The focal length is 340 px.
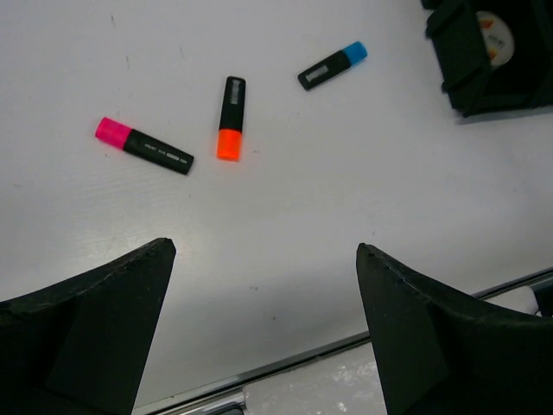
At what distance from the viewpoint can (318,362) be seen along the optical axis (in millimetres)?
377

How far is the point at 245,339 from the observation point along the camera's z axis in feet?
1.20

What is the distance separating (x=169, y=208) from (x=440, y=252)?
0.34 metres

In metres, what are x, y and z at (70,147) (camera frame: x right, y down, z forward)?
(-0.221, -0.068, 0.361)

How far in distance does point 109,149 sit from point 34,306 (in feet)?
1.10

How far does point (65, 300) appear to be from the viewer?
0.08 m

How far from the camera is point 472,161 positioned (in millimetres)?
481

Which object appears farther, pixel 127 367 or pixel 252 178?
pixel 252 178

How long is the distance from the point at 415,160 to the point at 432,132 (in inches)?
2.12

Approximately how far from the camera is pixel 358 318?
40.1 cm

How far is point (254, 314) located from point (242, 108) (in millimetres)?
237

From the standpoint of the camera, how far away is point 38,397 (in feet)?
0.23

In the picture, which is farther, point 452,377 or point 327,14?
point 327,14

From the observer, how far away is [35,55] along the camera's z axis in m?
0.37

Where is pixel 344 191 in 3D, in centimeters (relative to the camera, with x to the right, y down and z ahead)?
(8.5, -2.4, 42.6)

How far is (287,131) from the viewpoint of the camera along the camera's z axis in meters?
0.42

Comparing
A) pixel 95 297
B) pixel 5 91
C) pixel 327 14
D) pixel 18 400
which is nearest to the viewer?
pixel 18 400

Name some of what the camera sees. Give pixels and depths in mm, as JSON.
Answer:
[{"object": "metal rail", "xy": [346, 346], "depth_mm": 392}]
